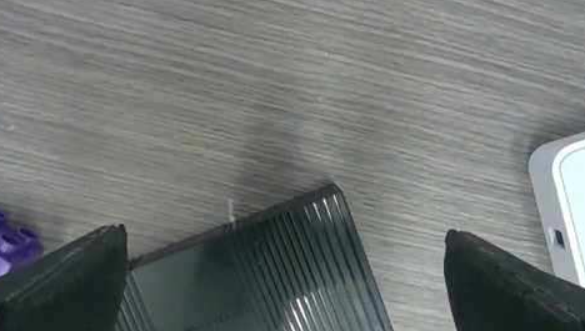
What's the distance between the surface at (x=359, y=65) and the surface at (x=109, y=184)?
12.1 centimeters.
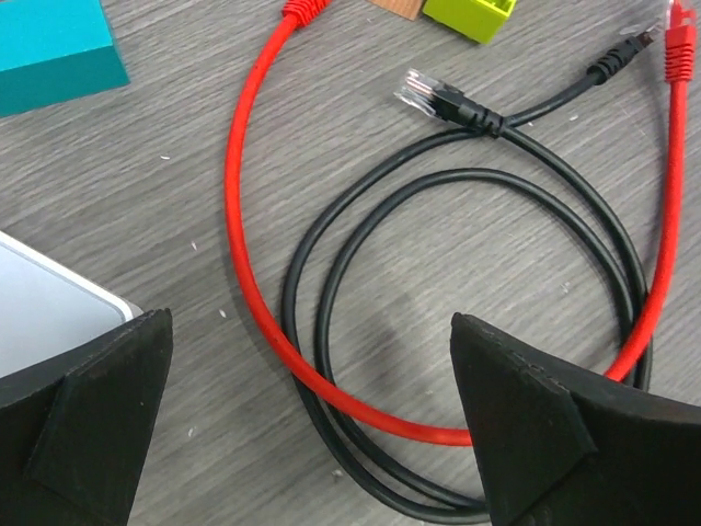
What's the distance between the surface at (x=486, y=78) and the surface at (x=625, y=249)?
9.3 centimeters.
